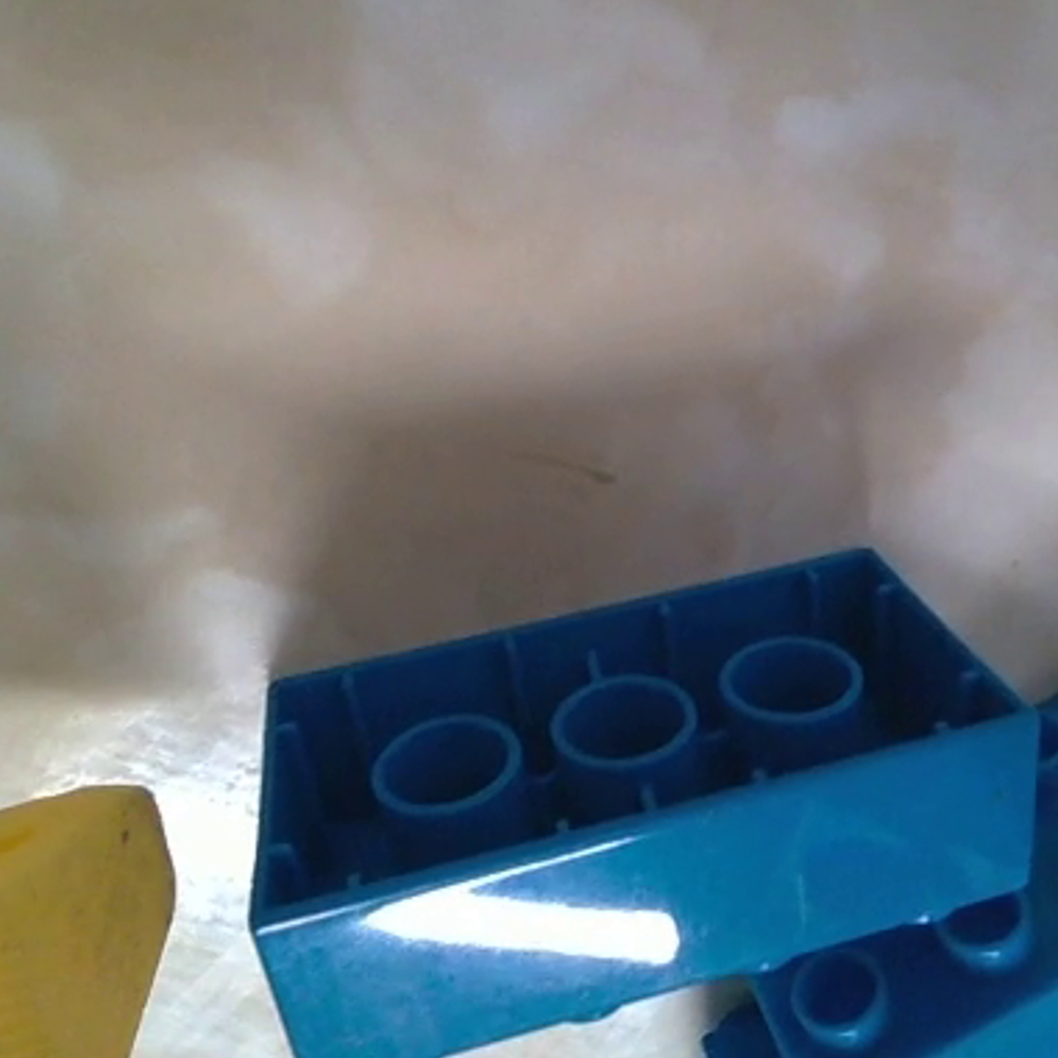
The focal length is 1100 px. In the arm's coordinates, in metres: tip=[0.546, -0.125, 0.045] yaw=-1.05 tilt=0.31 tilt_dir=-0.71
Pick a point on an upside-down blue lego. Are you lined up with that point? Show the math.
Upside-down blue lego: pixel (636, 845)
Where the gripper would land: (625, 849)
Gap right in the picture ≈ 0.000 m
Gap up in the picture ≈ 0.007 m
Picture right, in the arm's axes = (cos(yaw), sin(yaw)) = (cos(-1.05), sin(-1.05)) = (0.498, -0.867)
Picture up, in the arm's axes = (-sin(yaw), cos(yaw)) = (0.867, 0.498)
Move = gap right * picture right + gap up * picture up = 0.000 * (0.498, -0.867) + 0.007 * (0.867, 0.498) = (0.006, 0.003) m
Target = tip + move = (0.546, -0.125) + (0.006, 0.003) = (0.552, -0.122) m
Length of the move = sqrt(0.006^2 + 0.003^2) = 0.007 m
Lined up (within 0.02 m)? 0.007 < 0.02, so yes
